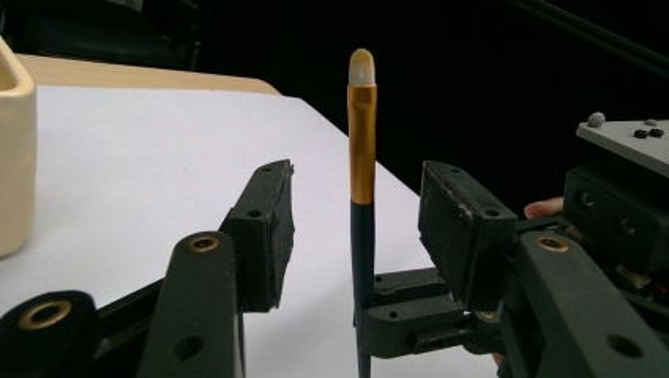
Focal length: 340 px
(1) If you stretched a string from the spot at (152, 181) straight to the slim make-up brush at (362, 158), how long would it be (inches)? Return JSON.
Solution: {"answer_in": 10.3}
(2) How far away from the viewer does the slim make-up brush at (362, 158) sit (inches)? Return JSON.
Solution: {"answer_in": 3.8}
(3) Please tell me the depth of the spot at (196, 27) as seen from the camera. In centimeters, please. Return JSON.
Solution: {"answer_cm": 110.4}
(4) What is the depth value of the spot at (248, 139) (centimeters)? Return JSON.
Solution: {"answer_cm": 43.1}
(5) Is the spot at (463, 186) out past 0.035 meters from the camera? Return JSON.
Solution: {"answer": true}
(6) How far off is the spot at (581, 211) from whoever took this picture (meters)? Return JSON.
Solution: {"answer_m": 0.150}
